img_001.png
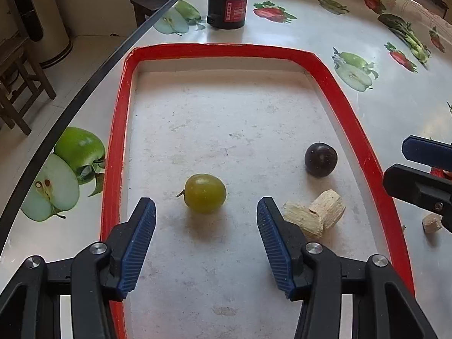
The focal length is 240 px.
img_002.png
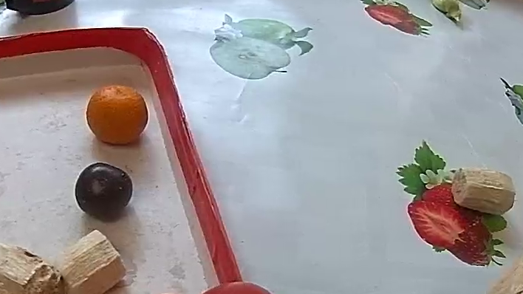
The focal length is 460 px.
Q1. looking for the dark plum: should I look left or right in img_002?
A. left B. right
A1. A.

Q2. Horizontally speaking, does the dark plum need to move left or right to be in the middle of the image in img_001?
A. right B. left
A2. B.

